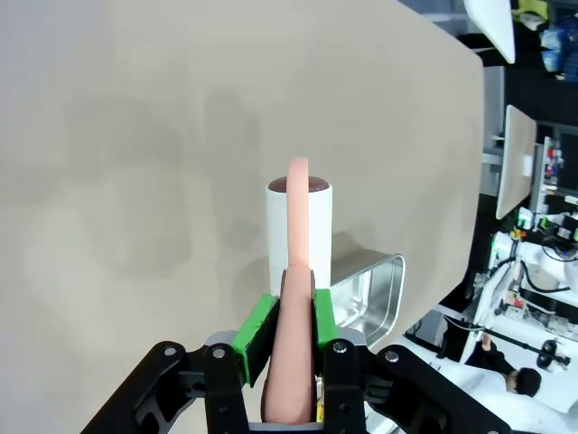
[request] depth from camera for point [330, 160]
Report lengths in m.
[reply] It's about 0.361 m away.
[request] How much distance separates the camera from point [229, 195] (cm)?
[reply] 28.6 cm from the camera.
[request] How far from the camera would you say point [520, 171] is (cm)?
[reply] Somewhere near 162.1 cm.
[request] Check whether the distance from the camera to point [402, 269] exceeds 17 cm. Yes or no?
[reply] yes
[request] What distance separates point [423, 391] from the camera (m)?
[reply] Its depth is about 0.085 m.
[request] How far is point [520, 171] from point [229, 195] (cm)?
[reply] It comes to 199.5 cm.
